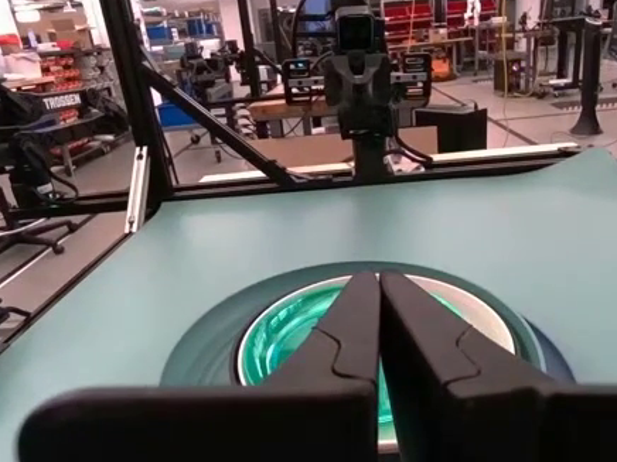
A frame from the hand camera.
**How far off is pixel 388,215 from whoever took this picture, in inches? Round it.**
25

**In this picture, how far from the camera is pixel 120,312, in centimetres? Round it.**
48

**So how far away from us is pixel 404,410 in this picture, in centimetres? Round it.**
8

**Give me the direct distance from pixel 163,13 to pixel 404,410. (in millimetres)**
4989

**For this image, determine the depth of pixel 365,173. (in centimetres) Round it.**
75

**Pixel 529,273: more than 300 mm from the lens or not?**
yes

